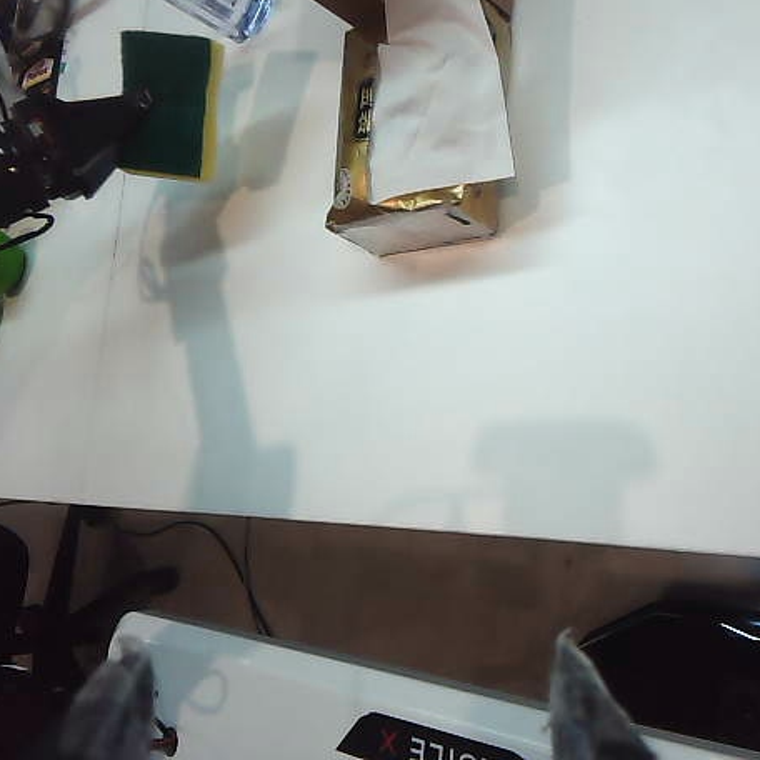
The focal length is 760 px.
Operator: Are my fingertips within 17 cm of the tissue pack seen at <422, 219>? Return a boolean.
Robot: false
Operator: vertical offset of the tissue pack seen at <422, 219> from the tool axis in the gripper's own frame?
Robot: down by 8.1 cm
